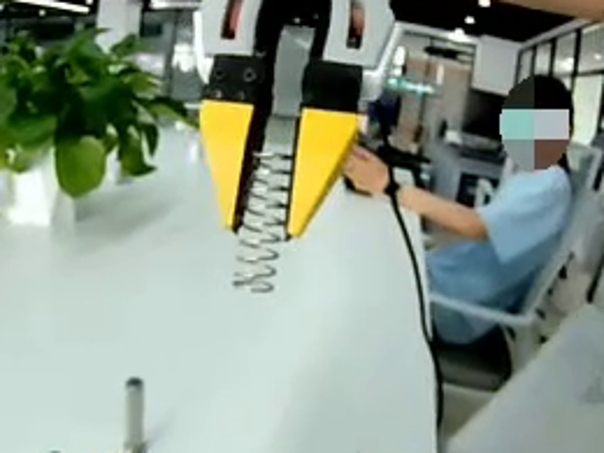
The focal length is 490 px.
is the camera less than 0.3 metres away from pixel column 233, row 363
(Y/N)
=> N.
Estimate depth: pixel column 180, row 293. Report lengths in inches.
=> 21.4 inches.
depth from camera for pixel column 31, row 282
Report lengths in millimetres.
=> 496 millimetres.
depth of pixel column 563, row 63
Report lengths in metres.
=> 4.610 metres.
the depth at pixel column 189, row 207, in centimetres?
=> 88.1 centimetres.
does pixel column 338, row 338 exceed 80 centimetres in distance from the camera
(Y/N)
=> N.
